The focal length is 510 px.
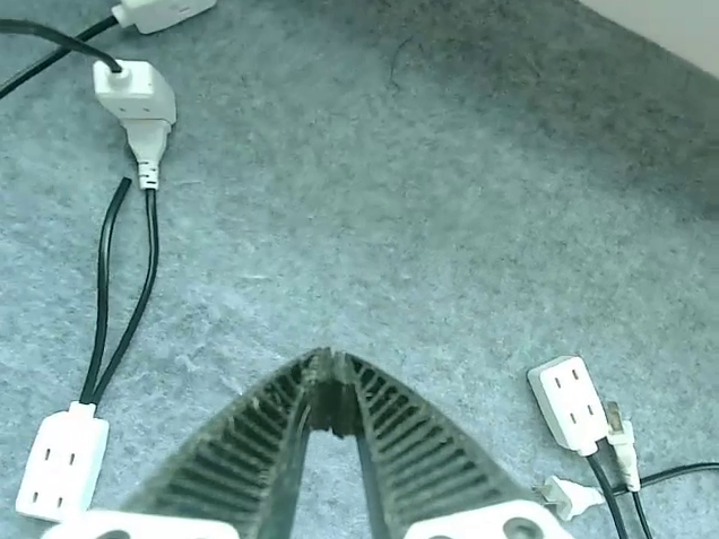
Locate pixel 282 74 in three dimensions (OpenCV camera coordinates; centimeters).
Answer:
(-4.8, -12.2, 32.2)

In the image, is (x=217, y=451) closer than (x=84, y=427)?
Yes

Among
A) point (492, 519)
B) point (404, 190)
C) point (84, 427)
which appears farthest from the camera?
point (404, 190)

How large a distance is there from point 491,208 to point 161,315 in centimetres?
21.1

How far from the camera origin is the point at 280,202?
0.313 meters

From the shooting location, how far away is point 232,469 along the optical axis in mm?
89

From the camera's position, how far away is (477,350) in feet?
1.031

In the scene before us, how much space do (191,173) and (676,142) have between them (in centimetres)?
32.0

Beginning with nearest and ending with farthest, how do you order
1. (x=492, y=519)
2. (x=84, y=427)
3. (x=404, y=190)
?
(x=492, y=519)
(x=84, y=427)
(x=404, y=190)

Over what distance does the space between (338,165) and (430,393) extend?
0.497ft

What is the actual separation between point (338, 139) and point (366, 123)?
21mm

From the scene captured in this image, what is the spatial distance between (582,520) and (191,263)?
28.4 cm

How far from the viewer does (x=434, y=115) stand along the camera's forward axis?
32.8cm

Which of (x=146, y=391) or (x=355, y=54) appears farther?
(x=355, y=54)

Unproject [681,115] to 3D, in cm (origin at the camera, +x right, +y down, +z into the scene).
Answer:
(22.2, -10.6, 34.7)

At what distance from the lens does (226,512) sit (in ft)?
0.260

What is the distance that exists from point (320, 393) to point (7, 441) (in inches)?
9.85

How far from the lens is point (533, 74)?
338mm

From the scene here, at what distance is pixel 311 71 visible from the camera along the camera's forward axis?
0.324 m

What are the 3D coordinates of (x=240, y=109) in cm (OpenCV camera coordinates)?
(-7.3, -9.9, 31.6)

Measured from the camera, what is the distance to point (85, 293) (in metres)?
0.295

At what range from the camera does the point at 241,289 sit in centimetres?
30.4

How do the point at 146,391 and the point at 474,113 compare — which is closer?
the point at 146,391
